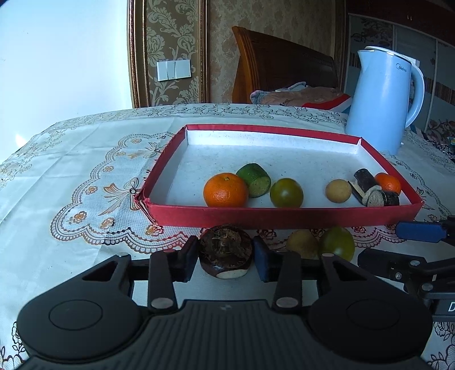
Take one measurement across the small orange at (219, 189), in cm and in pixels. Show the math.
True size: about 4.2 cm
Edges: (203, 189), (248, 189)
Size in the image = 248 - 203 = 45 px
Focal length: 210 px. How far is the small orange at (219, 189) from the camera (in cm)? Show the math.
Depth = focal length * true size / size in the image = 210 * 4.2 / 45 = 19.6 cm
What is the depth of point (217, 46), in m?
0.983
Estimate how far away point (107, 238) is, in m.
0.177
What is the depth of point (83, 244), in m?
0.169
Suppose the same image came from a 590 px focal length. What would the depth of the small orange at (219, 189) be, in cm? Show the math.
Depth = focal length * true size / size in the image = 590 * 4.2 / 45 = 55.1 cm
